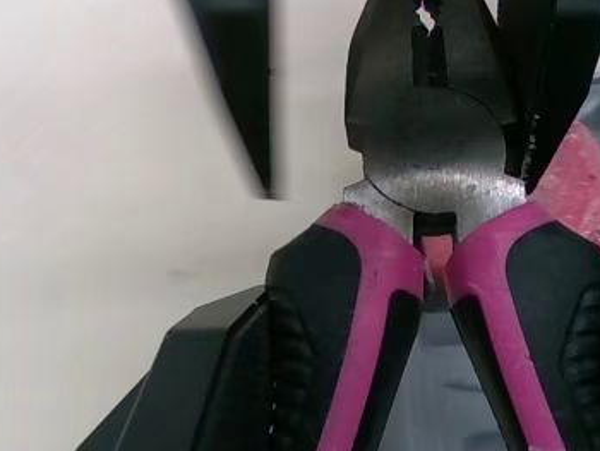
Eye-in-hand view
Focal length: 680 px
The camera depth at point x=462, y=446 is 176 mm.
Looking at point x=297, y=369 and point x=444, y=6, the one further back is point x=444, y=6.
The camera is separated from point x=458, y=16 by 104 mm.
Between point x=297, y=369 and point x=590, y=79, the distance is 65 mm.
The estimated depth of point x=590, y=79 from the camera is 101 mm.
Between point x=331, y=292 and point x=261, y=105, the more distant from the lens is point x=261, y=105.
The real-world distance between point x=458, y=16 and point x=444, y=6 is approximately 3 mm.
